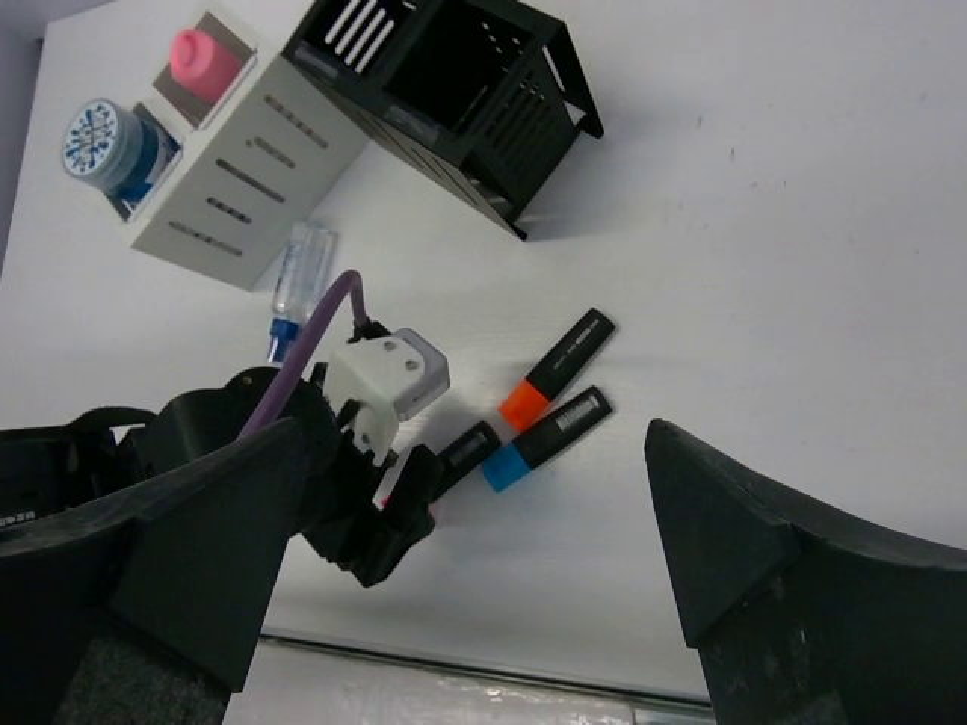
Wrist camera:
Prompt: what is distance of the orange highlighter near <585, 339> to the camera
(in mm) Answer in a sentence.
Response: I'd say 427 mm.

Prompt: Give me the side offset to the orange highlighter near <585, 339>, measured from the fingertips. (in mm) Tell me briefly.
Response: Probably 68 mm right.

